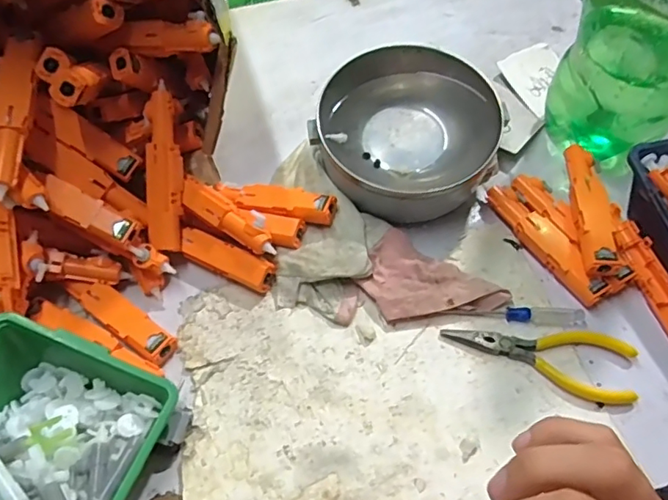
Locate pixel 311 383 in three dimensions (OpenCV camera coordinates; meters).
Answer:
(-0.016, 0.093, 0.368)

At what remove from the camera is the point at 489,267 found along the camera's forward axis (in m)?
0.414

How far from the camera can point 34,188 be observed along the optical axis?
34.9 centimetres

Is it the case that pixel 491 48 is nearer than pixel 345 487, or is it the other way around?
pixel 345 487

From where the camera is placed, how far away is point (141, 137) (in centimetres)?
42.4

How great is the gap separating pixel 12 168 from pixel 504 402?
357 mm

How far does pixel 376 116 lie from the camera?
1.503ft

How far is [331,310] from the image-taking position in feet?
1.298

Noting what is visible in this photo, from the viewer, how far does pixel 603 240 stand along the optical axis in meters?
0.382

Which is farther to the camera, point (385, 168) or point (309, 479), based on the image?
point (385, 168)

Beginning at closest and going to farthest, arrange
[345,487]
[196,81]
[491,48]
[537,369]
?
[345,487] → [537,369] → [196,81] → [491,48]

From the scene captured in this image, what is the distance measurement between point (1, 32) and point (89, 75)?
97mm

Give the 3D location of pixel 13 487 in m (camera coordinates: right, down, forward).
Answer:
(-0.180, 0.134, 0.299)

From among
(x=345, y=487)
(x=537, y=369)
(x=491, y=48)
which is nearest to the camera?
(x=345, y=487)

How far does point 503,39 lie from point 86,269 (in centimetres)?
46.1

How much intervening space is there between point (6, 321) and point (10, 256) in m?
0.052

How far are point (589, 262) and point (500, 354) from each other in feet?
0.313

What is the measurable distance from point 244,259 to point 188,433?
5.07 inches

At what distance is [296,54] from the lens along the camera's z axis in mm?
574

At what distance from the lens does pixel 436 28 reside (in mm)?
583

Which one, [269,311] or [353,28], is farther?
[353,28]

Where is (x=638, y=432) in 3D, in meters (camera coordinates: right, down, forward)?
(0.195, 0.117, 0.341)

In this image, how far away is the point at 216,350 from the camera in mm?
383
